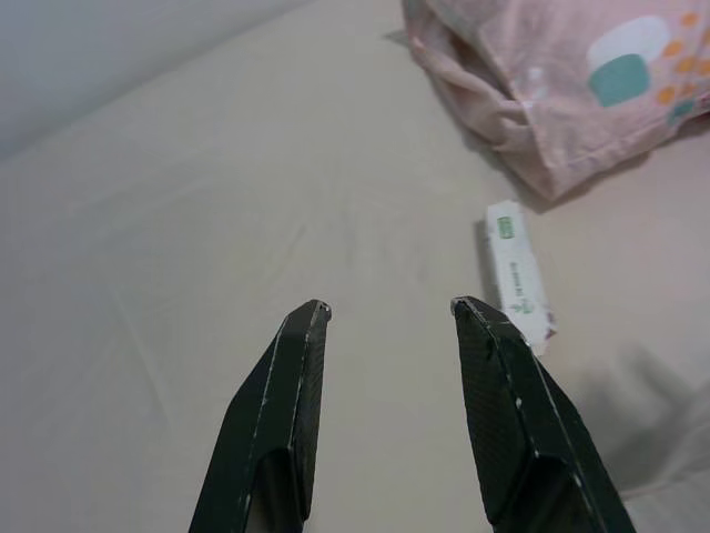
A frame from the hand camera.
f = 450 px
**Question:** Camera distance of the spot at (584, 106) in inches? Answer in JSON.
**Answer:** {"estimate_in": 16.3}

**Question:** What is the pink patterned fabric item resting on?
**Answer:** A pale, sheet-like surface

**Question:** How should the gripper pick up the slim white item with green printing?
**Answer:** Close the jaws gently across its narrow sides so it doesn't get crushed.

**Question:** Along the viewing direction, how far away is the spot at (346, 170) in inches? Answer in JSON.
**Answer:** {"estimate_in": 21.4}

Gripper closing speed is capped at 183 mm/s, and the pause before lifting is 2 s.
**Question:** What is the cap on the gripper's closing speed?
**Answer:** The gripper's closing speed is capped at 183 mm/s.

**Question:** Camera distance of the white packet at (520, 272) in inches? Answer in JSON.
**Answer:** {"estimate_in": 15.8}

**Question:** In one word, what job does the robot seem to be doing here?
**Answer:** Grasping

